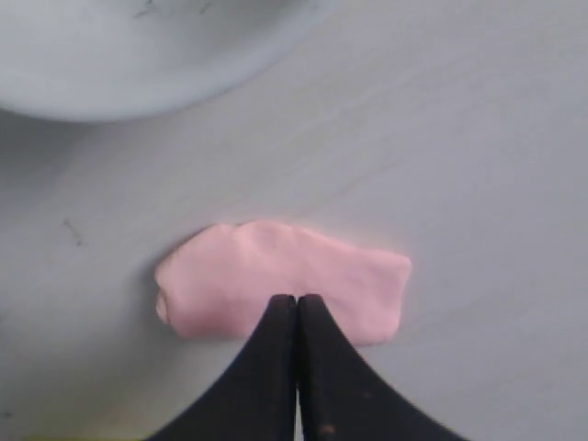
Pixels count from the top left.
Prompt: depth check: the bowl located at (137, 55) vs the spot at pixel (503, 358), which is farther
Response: spot at pixel (503, 358)

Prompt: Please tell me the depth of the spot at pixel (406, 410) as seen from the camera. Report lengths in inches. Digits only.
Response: 2.7

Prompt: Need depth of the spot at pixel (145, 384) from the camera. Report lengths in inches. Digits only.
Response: 6.8

